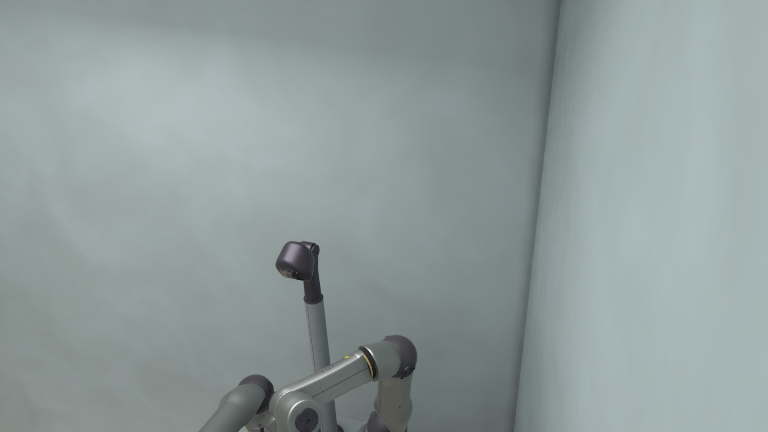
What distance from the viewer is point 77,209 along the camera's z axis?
1.894 m

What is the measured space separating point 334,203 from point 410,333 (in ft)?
1.826

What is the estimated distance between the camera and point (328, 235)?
1752 millimetres

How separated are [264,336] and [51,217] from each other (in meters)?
0.890

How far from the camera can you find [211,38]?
4.968 ft

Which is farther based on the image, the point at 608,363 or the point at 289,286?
the point at 289,286

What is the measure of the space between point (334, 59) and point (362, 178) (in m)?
0.364

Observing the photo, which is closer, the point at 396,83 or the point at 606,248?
the point at 606,248

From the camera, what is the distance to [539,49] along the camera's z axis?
53.93 inches

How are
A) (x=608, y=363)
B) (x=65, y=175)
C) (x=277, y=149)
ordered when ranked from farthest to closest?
(x=65, y=175)
(x=277, y=149)
(x=608, y=363)

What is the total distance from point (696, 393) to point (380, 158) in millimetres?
1246

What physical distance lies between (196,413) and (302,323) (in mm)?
777

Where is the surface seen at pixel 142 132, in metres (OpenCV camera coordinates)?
(-0.777, -0.268, 1.699)

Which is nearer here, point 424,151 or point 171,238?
point 424,151

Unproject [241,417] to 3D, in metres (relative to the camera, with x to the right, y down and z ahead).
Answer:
(-0.384, 0.542, 1.422)

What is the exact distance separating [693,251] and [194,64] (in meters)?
1.470

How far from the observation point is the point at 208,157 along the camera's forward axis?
66.83 inches

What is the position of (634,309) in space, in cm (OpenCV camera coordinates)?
(27.6, 10.3, 58.2)

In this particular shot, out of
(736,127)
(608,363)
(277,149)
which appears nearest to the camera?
(736,127)

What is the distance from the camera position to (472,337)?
6.036 ft

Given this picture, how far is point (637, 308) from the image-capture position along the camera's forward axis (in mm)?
572

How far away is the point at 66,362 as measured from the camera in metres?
2.301

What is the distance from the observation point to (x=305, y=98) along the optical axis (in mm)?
1546
